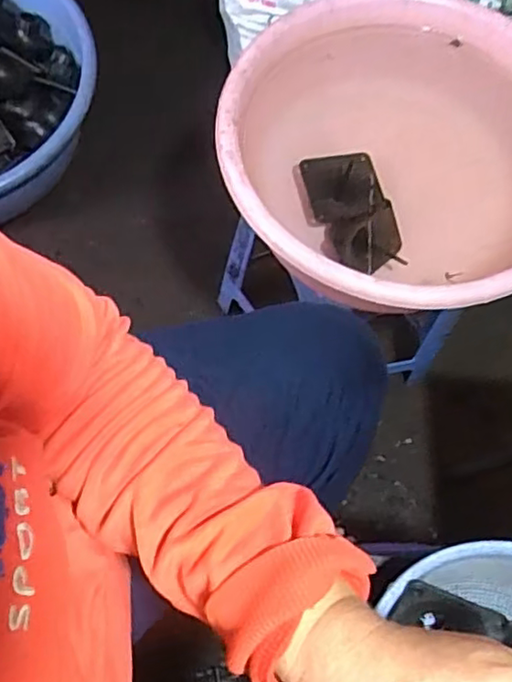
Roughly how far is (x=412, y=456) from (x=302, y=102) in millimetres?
642

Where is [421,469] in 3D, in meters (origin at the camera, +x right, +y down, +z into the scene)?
(0.296, 0.235, 1.132)

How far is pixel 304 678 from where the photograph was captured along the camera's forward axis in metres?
0.230

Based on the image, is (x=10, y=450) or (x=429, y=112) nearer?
(x=10, y=450)

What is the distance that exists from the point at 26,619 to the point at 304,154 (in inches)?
28.70

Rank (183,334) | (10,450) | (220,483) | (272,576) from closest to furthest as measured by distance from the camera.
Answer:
1. (10,450)
2. (272,576)
3. (220,483)
4. (183,334)

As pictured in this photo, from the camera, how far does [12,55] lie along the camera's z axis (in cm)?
126.5

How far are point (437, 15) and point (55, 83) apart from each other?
0.751 metres

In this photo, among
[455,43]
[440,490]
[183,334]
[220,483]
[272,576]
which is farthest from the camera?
[440,490]

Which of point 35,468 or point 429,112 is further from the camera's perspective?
point 429,112

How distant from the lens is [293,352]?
1.656ft

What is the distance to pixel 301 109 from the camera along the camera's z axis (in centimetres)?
84.0

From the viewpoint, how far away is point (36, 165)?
115.4 cm

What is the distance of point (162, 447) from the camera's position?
28.7 cm

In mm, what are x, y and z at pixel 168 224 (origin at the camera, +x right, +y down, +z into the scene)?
(-205, -266, 1473)

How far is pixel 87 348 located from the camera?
0.985 ft

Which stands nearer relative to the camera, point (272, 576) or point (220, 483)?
point (272, 576)

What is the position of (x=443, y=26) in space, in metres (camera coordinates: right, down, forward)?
(0.232, -0.389, 0.831)

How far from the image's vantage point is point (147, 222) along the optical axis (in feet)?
4.900

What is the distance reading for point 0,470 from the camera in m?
0.209

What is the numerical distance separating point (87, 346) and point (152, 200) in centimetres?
124.5

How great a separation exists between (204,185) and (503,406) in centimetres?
78.5

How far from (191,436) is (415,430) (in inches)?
36.77
